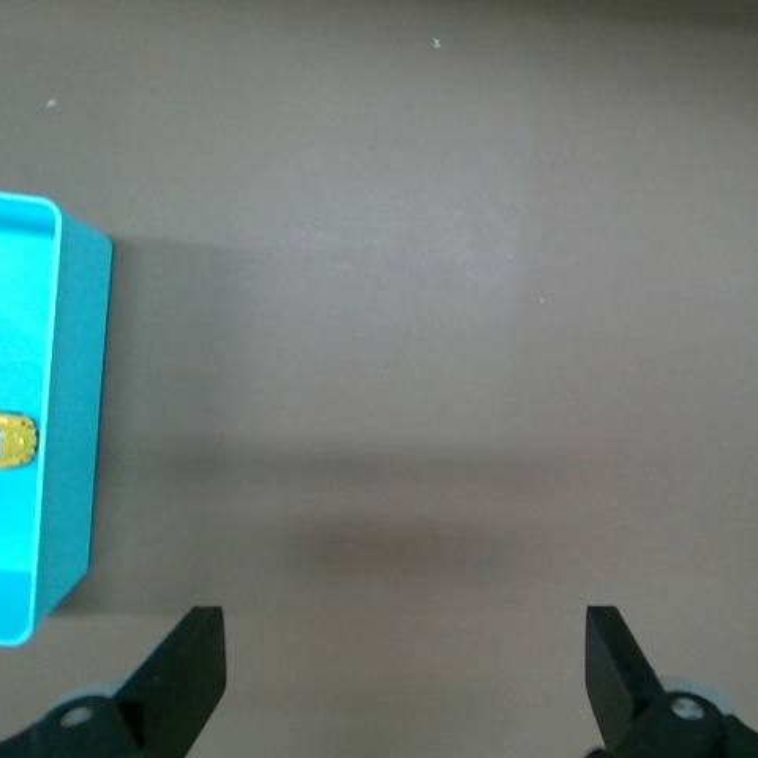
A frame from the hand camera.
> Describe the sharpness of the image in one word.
Soft
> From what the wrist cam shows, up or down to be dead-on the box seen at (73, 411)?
Up.
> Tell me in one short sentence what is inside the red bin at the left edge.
The bin is blue, not red, and it holds a small yellow object.
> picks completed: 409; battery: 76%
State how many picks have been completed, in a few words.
409 picks
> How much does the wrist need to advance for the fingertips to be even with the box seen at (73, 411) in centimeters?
30.7 cm.
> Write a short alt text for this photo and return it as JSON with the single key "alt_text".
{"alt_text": "A blue bin with a small yellow object inside, at the left of a plain grey-brown surface, with two black gripper fingers at the bottom."}
